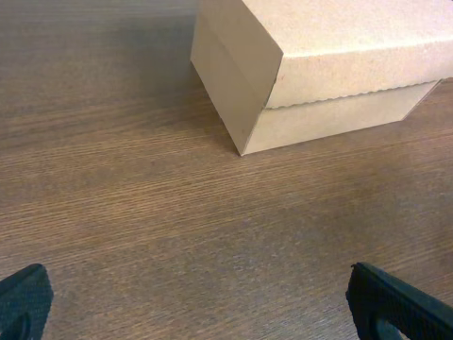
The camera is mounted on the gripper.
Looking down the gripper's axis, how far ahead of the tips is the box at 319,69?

13.1 centimeters.

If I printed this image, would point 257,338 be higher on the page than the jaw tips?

No.

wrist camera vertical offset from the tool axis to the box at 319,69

4.5 centimeters up.

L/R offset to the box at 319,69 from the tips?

7.4 centimeters right.

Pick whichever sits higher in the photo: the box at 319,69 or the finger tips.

The box at 319,69.

